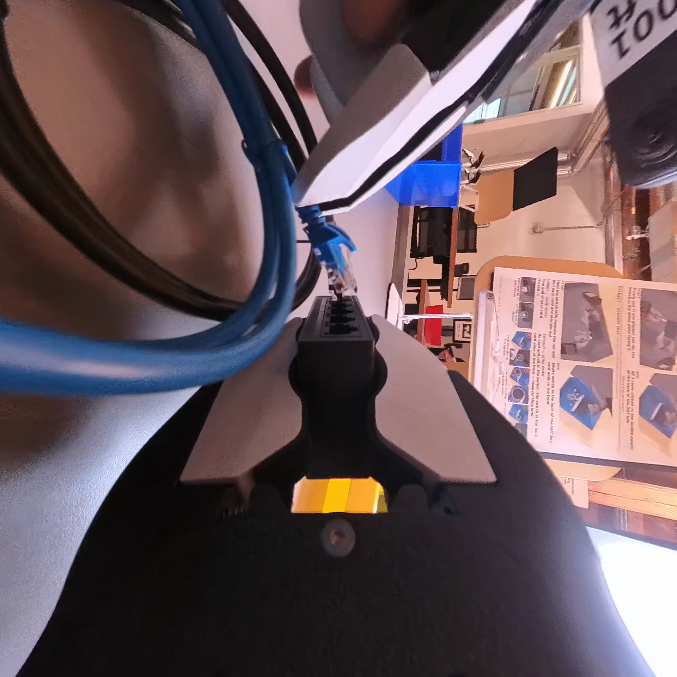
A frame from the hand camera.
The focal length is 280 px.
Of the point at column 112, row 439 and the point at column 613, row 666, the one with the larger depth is the point at column 112, row 439.
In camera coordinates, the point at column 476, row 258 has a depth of 171.7in.
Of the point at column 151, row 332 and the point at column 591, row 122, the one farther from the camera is the point at column 591, row 122.
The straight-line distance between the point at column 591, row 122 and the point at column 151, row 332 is 227.3in.
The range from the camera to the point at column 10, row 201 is 2.6in.
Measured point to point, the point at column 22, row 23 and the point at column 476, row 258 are 195.1in apart.
